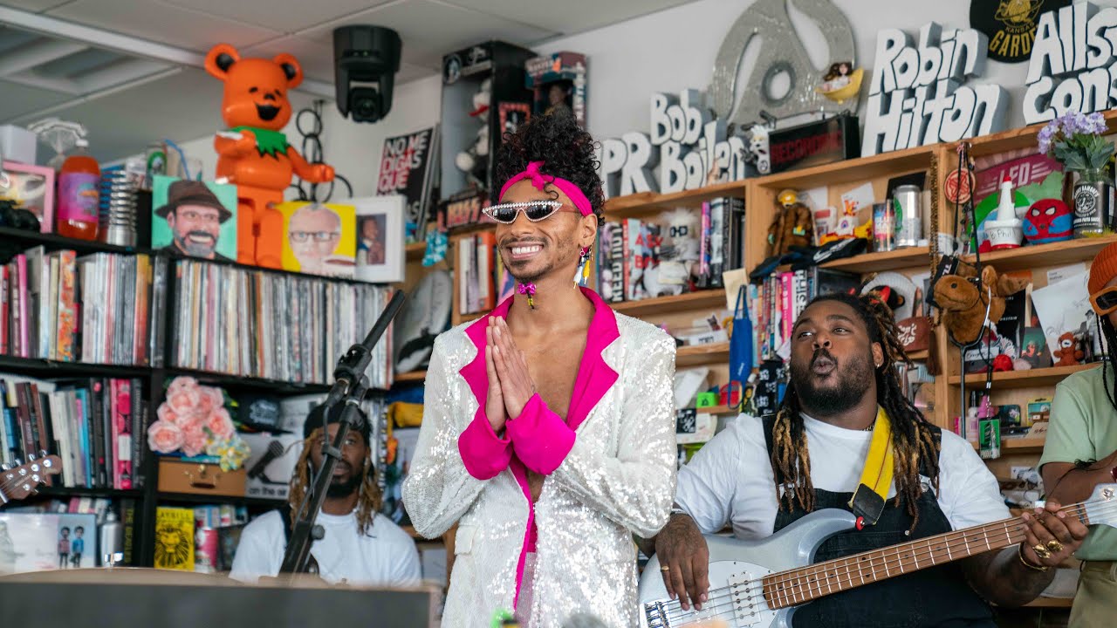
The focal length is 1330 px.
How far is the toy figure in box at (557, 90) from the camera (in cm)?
505.9
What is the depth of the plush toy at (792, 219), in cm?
421.9
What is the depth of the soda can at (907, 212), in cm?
391.8
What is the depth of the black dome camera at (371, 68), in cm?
514.5
